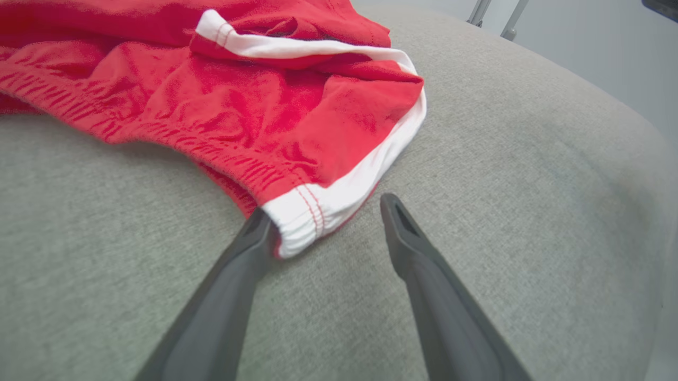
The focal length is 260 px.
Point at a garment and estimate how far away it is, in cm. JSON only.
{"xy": [274, 90], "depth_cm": 15.5}
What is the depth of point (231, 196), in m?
0.110
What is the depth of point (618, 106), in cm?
30.0
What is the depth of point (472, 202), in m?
0.145
